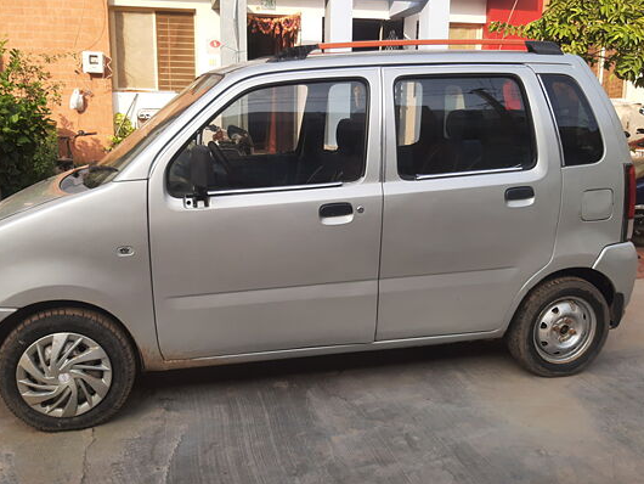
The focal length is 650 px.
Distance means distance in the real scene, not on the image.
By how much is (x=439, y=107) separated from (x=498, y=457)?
198 centimetres

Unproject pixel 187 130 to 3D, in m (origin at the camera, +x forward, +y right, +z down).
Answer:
(3.48, -0.73, -0.60)

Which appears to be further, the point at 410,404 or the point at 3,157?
the point at 3,157

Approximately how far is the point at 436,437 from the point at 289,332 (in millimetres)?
985

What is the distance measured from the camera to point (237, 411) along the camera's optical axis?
152 inches

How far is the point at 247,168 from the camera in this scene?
11.8 feet

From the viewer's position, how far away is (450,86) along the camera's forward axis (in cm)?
388

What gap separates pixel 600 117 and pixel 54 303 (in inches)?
134

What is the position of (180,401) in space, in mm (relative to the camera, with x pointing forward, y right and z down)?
(3964, -862, 971)

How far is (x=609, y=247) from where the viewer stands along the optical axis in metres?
4.13

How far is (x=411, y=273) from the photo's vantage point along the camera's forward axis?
3.82 metres

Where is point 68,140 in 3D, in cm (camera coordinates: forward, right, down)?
(1040, -411, -165)

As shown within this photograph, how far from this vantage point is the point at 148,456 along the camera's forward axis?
133 inches

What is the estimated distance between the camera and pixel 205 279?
353 centimetres

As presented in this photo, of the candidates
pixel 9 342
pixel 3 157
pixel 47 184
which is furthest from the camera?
pixel 3 157

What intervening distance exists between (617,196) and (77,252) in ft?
10.6

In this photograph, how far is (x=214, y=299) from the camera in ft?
11.7

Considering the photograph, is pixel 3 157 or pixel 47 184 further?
pixel 3 157

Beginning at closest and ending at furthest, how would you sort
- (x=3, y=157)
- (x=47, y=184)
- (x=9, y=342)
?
(x=9, y=342), (x=47, y=184), (x=3, y=157)

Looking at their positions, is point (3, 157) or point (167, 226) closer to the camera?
point (167, 226)

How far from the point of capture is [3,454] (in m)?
3.40

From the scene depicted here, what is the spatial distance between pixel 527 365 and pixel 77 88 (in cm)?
884

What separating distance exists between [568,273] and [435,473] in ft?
5.45
